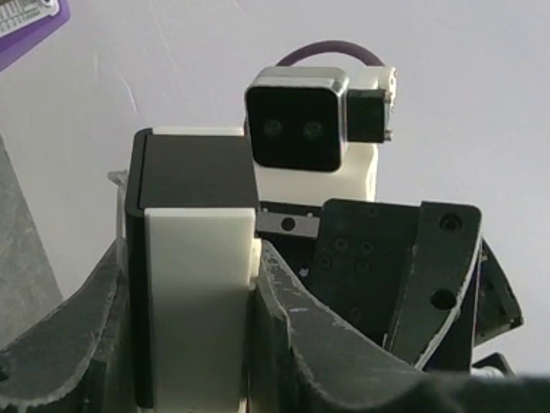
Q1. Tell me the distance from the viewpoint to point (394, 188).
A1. 830 millimetres

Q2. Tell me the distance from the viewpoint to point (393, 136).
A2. 828 millimetres

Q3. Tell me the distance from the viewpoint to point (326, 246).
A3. 255 millimetres

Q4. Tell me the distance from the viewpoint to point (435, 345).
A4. 215 millimetres

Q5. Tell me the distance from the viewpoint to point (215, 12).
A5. 821 millimetres

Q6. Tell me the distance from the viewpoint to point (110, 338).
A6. 87 millimetres

